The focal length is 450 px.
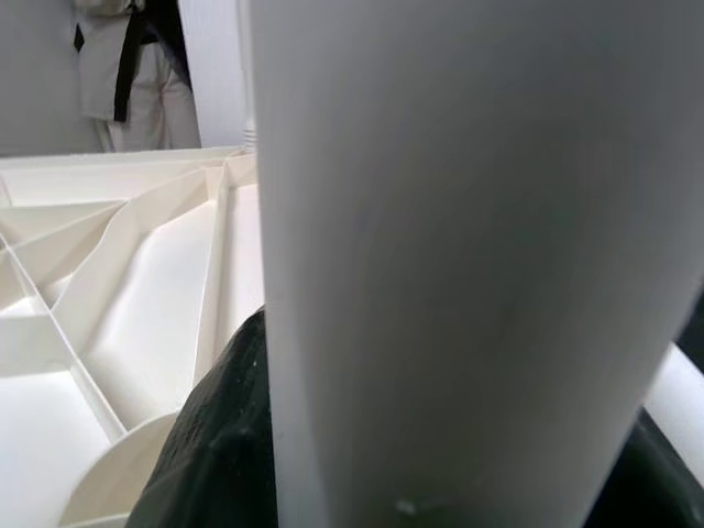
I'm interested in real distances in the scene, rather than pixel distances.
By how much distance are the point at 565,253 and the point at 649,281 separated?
0.049ft

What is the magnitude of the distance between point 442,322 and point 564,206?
0.063 ft

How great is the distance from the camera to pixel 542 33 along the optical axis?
0.043 m

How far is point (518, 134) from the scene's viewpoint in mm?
46

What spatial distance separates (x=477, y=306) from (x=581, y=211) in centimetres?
1.6

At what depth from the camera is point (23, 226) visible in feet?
1.282

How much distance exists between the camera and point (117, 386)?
0.223 m

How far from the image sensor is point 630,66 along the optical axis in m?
0.045

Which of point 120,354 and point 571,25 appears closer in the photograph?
point 571,25

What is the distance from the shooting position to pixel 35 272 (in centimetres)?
32.6

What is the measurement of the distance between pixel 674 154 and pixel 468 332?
0.030 m

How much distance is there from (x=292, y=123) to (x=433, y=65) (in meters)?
0.019

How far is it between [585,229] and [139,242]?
0.382 metres

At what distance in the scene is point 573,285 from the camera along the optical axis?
53 mm

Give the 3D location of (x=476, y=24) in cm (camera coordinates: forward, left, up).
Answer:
(4.3, -1.2, 2.3)

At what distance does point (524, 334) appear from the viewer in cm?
5.5

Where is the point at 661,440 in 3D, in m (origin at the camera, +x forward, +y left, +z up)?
(0.069, -0.048, -0.028)

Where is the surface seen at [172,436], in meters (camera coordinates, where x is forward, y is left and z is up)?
(0.064, 0.026, -0.026)

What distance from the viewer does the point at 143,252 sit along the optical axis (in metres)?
0.356

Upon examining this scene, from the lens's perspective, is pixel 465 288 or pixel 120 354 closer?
pixel 465 288
